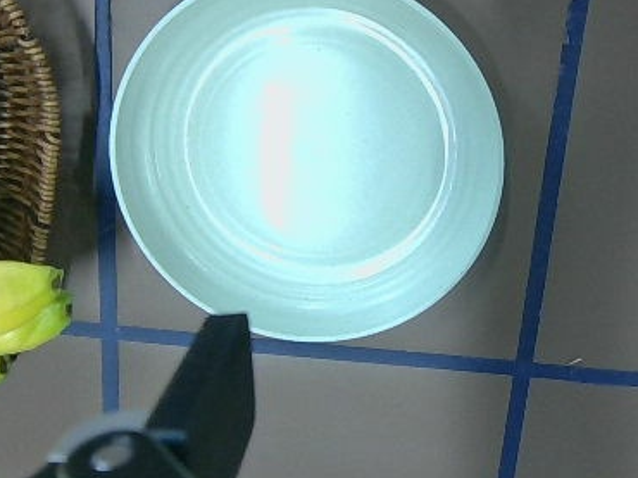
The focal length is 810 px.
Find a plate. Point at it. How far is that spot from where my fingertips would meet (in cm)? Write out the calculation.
Where the fingertips would meet: at (492, 327), depth ≈ 15.9 cm
Plate: at (307, 152), depth ≈ 42.3 cm
Forward = object depth − fingertip depth = 42.3 − 15.9 = 26.4 cm
Right of the fingertips ≈ -7.8 cm
Down from the fingertips ≈ -2.8 cm
Total distance = √(forward² + right² + down²) = √(26.4² + (-7.8)² + (-2.8)²) = 27.7 cm
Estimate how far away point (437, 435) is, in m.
0.481
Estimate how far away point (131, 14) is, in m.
0.410
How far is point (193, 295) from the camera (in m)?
0.426
